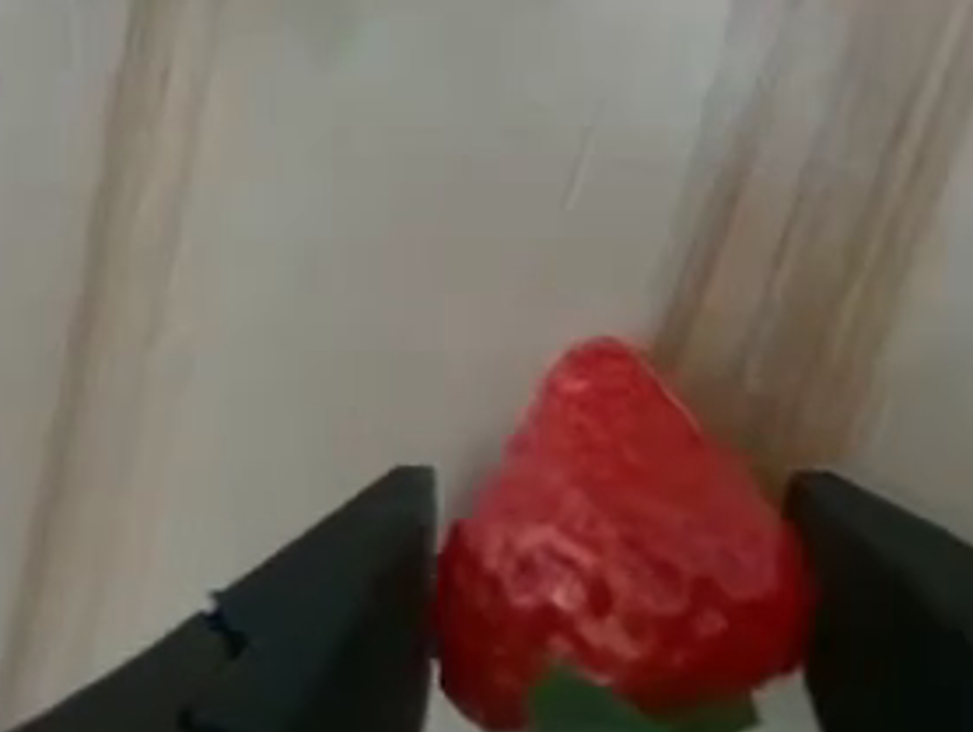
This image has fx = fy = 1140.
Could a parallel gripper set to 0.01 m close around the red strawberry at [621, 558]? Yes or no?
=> no
